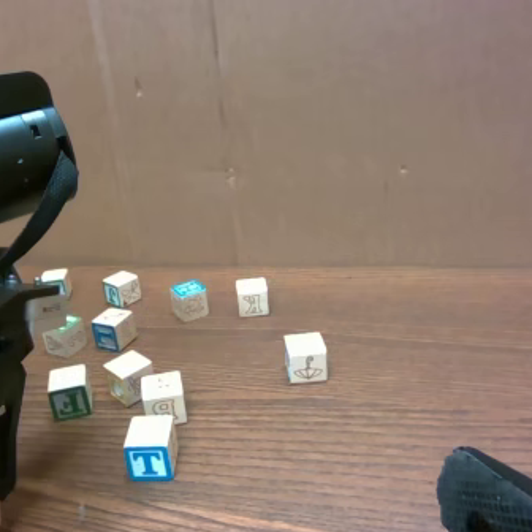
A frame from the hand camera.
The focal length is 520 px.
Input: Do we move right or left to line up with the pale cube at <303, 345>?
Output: Right.
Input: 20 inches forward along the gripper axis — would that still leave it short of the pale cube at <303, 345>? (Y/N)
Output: N.
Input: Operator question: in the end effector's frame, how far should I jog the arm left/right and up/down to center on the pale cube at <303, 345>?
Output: Right by 3.3 inches / down by 5.7 inches.
